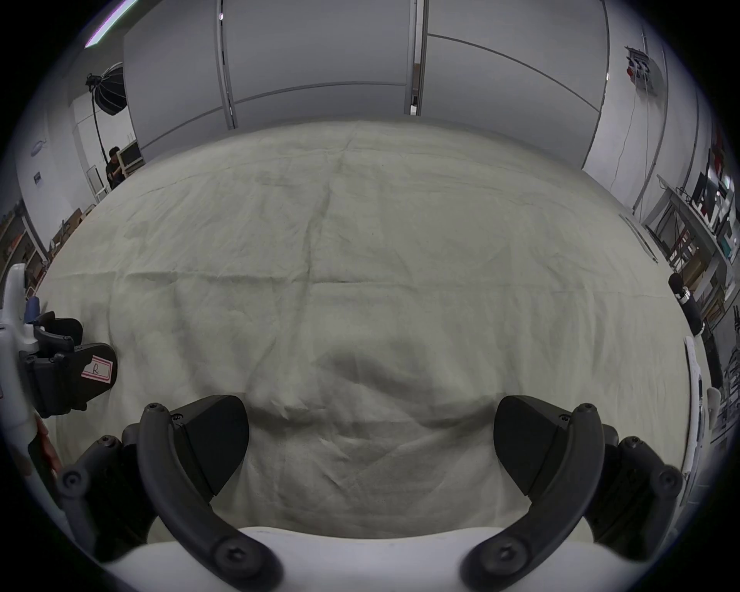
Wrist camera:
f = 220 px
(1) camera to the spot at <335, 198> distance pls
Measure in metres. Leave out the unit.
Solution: 0.157
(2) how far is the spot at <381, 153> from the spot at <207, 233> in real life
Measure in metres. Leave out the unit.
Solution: 0.208
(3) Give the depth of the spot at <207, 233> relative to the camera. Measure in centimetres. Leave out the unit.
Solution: 13.7
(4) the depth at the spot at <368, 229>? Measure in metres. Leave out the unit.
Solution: 0.135
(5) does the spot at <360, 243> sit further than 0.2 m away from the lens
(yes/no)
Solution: No
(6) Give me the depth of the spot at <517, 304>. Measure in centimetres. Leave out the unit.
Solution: 10.3
